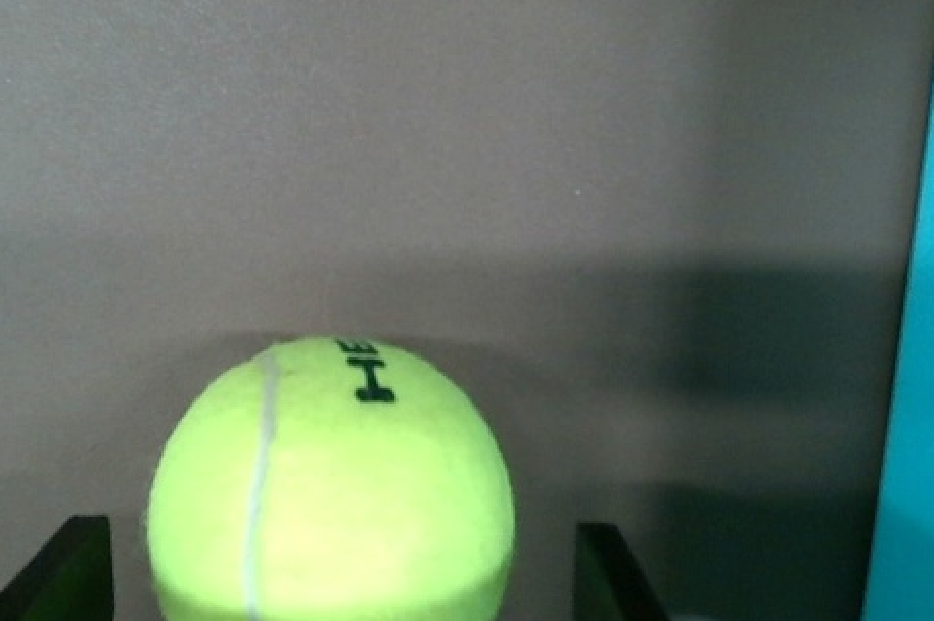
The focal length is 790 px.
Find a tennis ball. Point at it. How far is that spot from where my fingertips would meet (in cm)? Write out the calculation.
Where the fingertips would meet: at (349, 538), depth ≈ 16.4 cm
Tennis ball: at (330, 513), depth ≈ 11.7 cm
Ahead = object depth − fingertip depth = 11.7 − 16.4 = -4.7 cm
Right of the fingertips ≈ 0.0 cm
Down from the fingertips ≈ -2.1 cm
Distance = √(ahead² + right² + down²) = √((-4.7)² + 0.0² + (-2.1)²) = 5.1 cm
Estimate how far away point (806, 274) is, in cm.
17.7
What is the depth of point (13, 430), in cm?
17.3
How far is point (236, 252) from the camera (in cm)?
17.2
